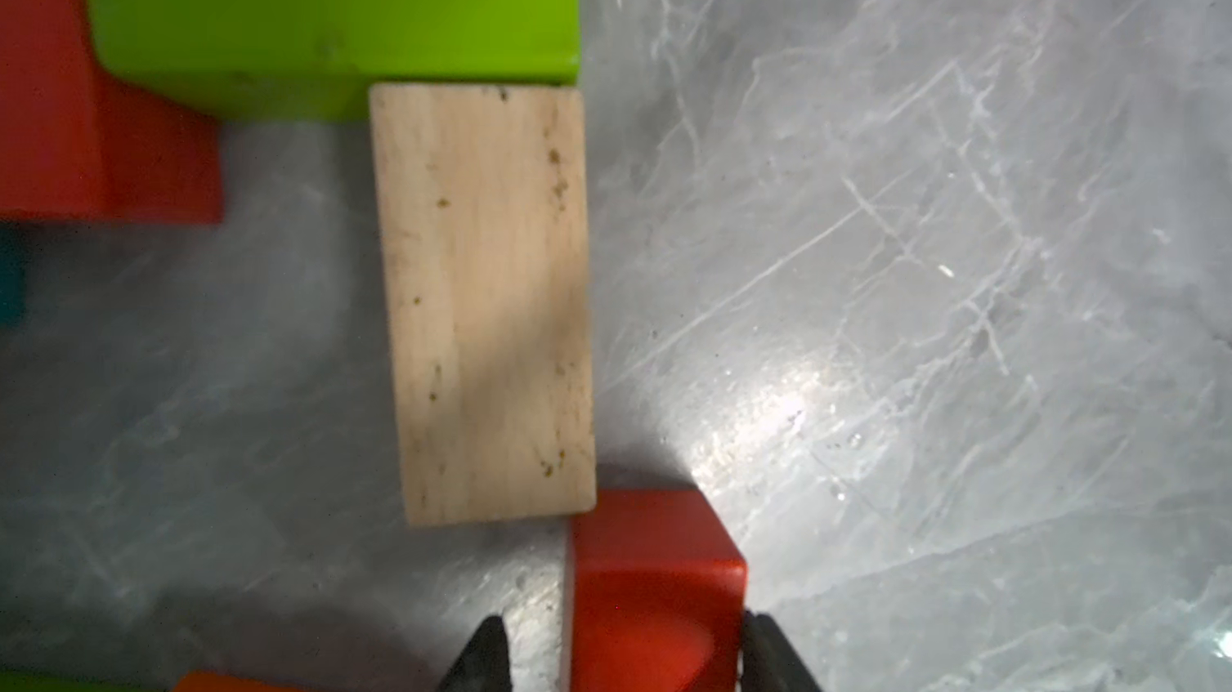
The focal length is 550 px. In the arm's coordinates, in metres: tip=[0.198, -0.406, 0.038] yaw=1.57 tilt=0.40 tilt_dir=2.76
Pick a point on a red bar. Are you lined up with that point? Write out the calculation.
Red bar: pixel (649, 654)
Where the gripper would land: (642, 641)
Offset right in the picture ≈ 0.000 m
Offset up in the picture ≈ 0.004 m
Picture right, in the arm's axes = (cos(yaw), sin(yaw)) = (cos(1.57), sin(1.57)) = (0.001, 1.000)
Picture up, in the arm's axes = (-sin(yaw), cos(yaw)) = (-1.000, 0.001)
Move = offset right × picture right + offset up × picture up = 0.000 × (0.001, 1.000) + 0.004 × (-1.000, 0.001) = (-0.004, 0.000) m
Goal = tip + move = (0.198, -0.406) + (-0.004, 0.000) = (0.194, -0.406) m
Distance to move = √((-0.004)² + 0.000²) = 0.004 m
Lined up (within 0.02 m)? 0.004 < 0.02, so yes
